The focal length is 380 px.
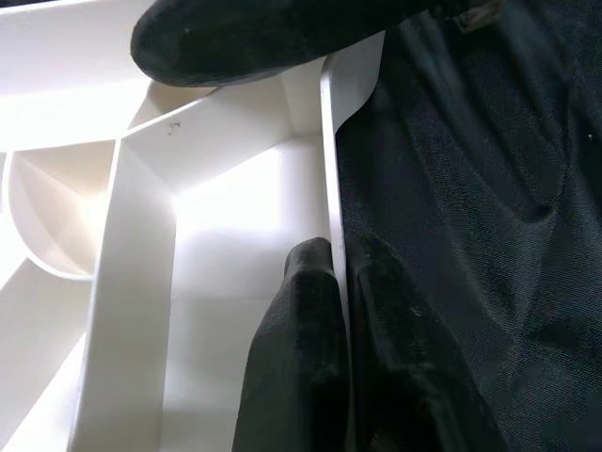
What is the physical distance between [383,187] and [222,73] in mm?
73

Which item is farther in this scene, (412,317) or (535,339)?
(535,339)

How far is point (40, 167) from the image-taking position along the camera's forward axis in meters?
0.144

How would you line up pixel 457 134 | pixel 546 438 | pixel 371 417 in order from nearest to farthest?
pixel 371 417
pixel 546 438
pixel 457 134

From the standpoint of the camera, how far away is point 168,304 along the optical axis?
0.480ft

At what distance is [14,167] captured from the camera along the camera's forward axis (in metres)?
0.135

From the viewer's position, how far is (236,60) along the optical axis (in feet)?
0.296

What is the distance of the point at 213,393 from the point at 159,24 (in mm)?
113

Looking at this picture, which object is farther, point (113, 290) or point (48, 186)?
point (48, 186)

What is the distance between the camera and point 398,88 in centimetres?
15.6

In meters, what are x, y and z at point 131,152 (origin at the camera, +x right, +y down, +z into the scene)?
(-0.060, -0.025, 0.133)

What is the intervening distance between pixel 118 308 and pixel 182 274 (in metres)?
0.036

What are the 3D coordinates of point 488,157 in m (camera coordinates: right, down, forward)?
(0.068, -0.024, 0.140)

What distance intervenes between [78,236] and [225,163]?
0.220ft

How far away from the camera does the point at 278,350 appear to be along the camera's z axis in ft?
0.193

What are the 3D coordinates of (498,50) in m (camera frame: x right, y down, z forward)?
(0.077, -0.069, 0.151)

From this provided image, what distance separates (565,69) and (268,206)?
12.5 centimetres

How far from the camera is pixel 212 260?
152mm

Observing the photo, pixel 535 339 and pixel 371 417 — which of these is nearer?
pixel 371 417

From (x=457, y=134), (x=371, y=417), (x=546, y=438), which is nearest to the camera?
(x=371, y=417)

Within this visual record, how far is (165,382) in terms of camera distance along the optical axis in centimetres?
13.6

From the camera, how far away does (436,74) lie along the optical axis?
0.502 feet
